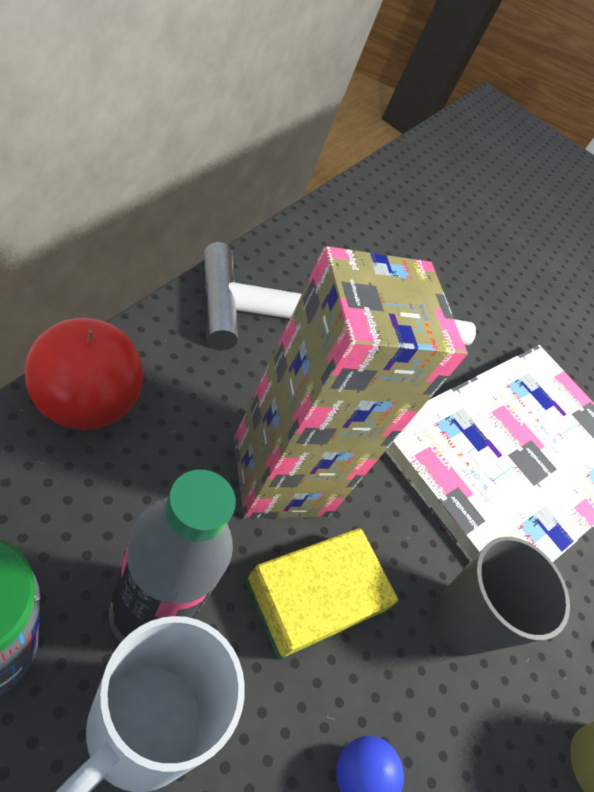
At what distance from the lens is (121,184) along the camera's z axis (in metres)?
0.854

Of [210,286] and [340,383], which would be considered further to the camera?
[210,286]

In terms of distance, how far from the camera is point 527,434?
597 millimetres

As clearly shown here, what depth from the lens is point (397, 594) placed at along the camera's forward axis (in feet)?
1.557

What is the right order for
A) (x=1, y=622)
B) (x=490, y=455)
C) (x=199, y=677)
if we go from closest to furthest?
(x=1, y=622), (x=199, y=677), (x=490, y=455)

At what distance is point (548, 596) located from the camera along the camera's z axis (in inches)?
17.22

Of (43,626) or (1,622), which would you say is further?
(43,626)

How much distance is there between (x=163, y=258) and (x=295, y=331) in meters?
0.774

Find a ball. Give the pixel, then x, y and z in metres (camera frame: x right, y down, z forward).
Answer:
(370,766), at (0.042, 0.213, 0.362)

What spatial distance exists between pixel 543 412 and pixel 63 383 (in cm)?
44.7

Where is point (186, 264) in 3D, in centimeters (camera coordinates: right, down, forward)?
(-20.9, -24.7, 118.9)

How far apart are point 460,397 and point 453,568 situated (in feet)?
0.547

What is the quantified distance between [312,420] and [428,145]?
2.206ft

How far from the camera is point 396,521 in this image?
51.2 cm

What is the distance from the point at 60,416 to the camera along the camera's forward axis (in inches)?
16.86

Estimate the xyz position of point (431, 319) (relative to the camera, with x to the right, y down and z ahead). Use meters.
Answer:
(0.073, -0.042, 0.343)

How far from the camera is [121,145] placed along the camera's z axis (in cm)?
79.9

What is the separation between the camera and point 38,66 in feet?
2.016

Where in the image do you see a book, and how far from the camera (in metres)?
[506,456], 0.570 metres
